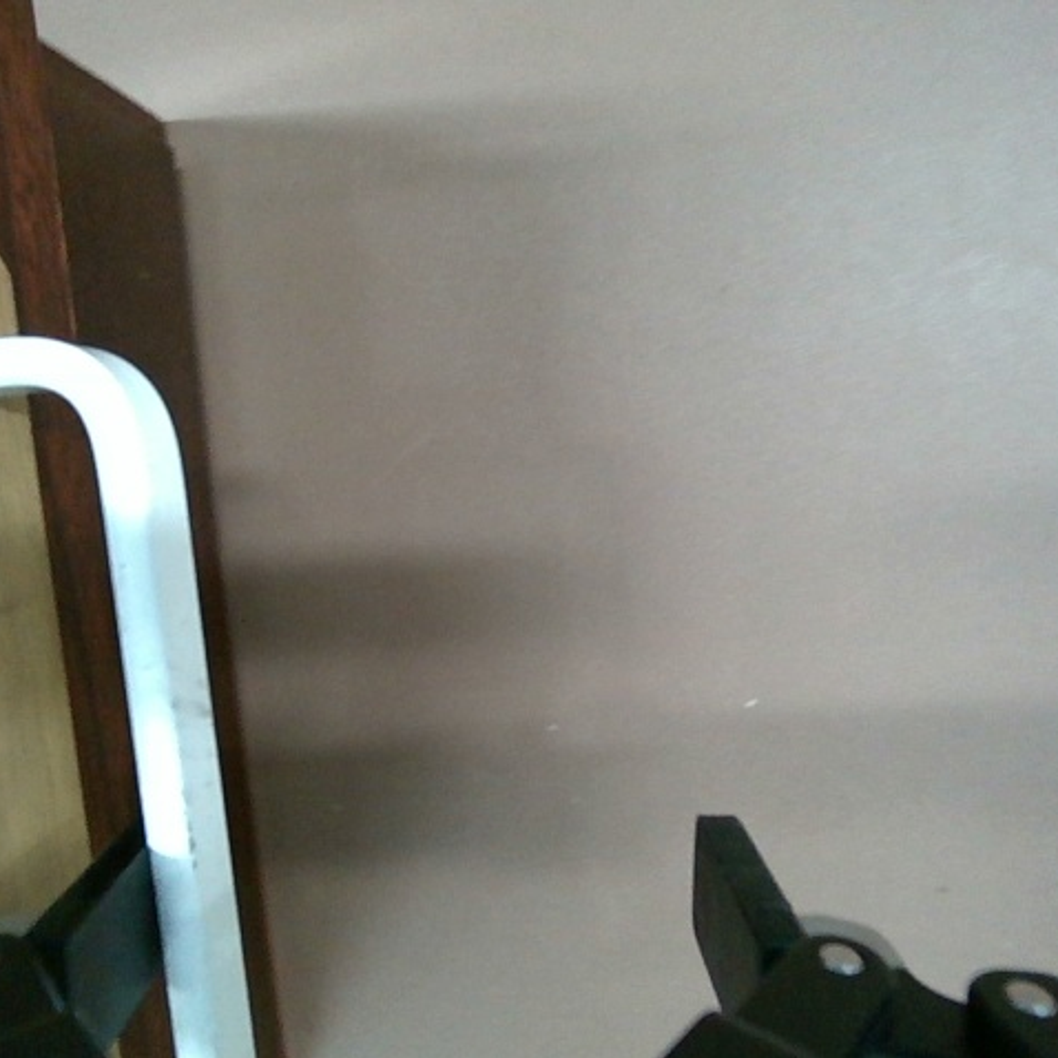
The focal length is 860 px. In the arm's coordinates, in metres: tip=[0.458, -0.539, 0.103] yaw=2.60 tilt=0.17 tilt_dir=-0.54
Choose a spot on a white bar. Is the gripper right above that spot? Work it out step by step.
White bar: at (122, 410)
Where the gripper would land: (526, 701)
Offset right in the image ≈ -0.036 m
Offset up in the image ≈ 0.086 m
Image right, in the arm's axes = (cos(yaw), sin(yaw)) = (cos(2.60), sin(2.60)) = (-0.857, 0.516)
Image up, in the arm's axes = (-sin(yaw), cos(yaw)) = (-0.516, -0.857)
Move = offset right × image right + offset up × image up = -0.036 × (-0.857, 0.516) + 0.086 × (-0.516, -0.857) = (-0.014, -0.092) m
Target = tip + move = (0.458, -0.539) + (-0.014, -0.092) = (0.444, -0.631) m
Length of the move = √((-0.014)² + (-0.092)²) = 0.093 m
Lined up (within 0.02 m)? 0.093 ≥ 0.02, so no
